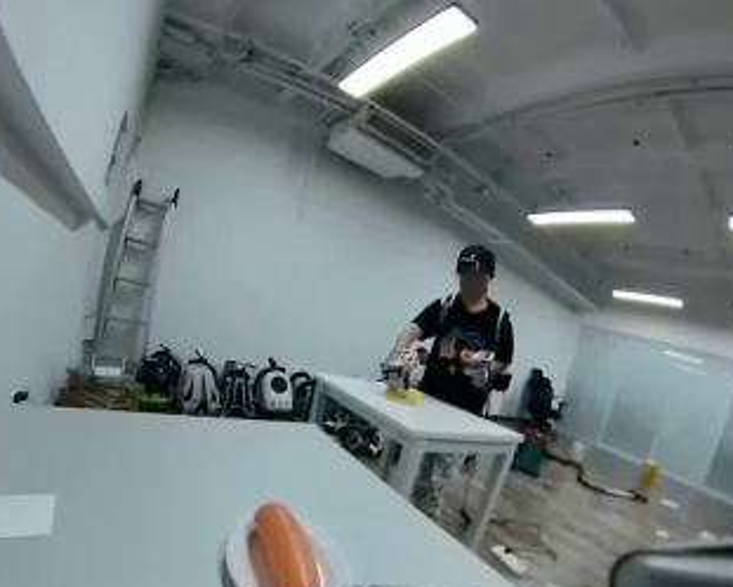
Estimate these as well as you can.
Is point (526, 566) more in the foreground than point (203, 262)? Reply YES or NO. YES.
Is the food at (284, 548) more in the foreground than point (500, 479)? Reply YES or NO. YES.
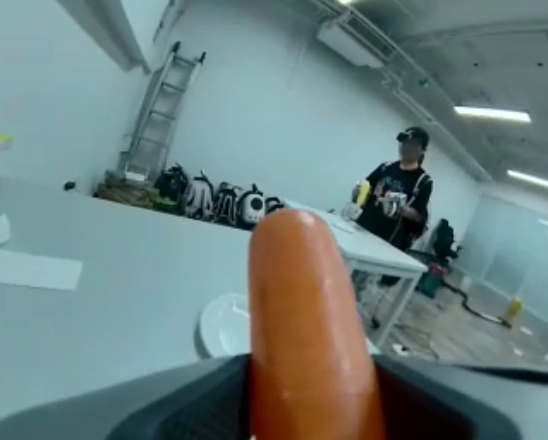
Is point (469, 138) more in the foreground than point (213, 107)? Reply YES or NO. NO.
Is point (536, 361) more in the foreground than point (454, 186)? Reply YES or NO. YES.
